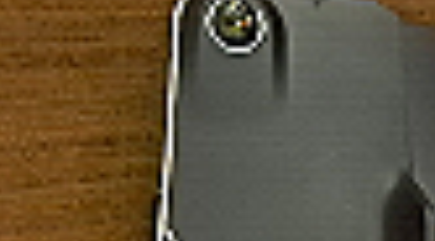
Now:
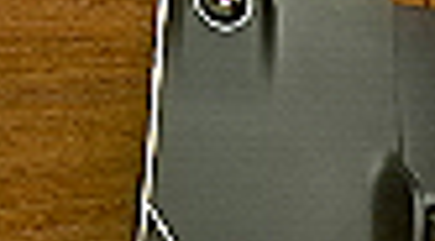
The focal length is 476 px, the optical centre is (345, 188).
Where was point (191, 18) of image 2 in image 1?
[204, 41]
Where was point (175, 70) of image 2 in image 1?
[190, 92]
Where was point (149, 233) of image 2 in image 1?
out of view
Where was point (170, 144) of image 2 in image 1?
[185, 165]
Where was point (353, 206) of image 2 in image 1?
[365, 226]
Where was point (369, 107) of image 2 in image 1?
[379, 126]
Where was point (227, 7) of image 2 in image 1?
[239, 29]
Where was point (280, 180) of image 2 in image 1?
[293, 201]
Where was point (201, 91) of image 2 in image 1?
[215, 113]
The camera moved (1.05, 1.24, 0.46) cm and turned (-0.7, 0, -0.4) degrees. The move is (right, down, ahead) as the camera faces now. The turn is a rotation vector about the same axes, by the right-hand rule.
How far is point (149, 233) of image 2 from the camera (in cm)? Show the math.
In image 1: out of view, so can't triangulate
Depth ≈ 39.0 cm
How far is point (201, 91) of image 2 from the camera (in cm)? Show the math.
In image 1: (215, 113)
Lens distortion: small
With the camera's turn undone = (215, 113) rotated by (0.7, 0, 0.4) degrees = (215, 106)
Disparity in y = 106 - 91 = 15 px
Pixels from centre = 106 - 188 = -82 px
Depth = (focal length · move down - pixels from centre · move ahead) / disparity = (476 · 1.24 - (-82) · 0.46) / 15 = (590.24 - (-37.72)) / 15 = 627.96 / 15 = 41.9 cm
